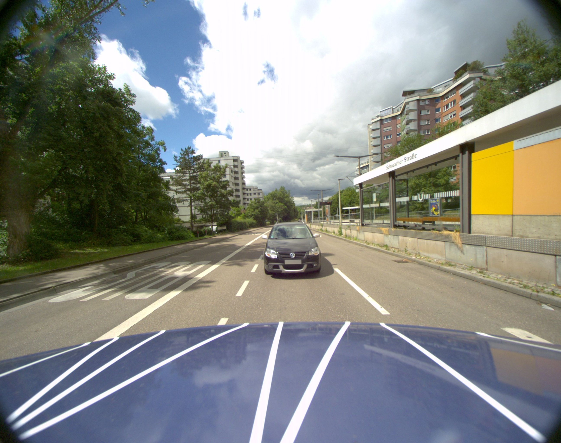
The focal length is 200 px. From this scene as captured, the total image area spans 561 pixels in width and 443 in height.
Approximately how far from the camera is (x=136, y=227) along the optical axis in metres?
17.0

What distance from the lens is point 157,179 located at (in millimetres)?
20692

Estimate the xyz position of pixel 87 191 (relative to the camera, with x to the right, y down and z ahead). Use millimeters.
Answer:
(-9372, -1574, 9499)

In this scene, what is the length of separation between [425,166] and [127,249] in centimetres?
1734

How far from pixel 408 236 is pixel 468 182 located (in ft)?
9.68

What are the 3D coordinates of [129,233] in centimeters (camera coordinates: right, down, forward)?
(-1367, 85, 1765)

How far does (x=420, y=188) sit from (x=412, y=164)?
31416 millimetres

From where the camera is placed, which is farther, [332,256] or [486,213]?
[332,256]

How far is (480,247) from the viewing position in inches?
191

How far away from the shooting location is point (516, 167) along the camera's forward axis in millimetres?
4057

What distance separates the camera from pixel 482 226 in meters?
4.80

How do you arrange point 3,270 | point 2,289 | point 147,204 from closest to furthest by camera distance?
point 2,289 → point 3,270 → point 147,204

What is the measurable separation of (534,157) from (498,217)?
4.39 feet

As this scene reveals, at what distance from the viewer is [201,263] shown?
8.37m

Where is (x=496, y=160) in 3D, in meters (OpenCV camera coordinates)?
(4.83, -1.43, 4.43)

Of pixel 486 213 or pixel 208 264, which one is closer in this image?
pixel 486 213

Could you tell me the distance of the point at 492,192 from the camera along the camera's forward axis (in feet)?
14.9

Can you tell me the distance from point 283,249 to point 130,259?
8.02 metres

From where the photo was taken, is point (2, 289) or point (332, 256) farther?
point (332, 256)

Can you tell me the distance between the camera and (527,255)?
3910 millimetres

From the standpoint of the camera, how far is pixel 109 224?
16.7 metres

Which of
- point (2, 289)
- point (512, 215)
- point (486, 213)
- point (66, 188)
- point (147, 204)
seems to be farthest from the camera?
point (147, 204)

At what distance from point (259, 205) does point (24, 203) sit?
138 ft
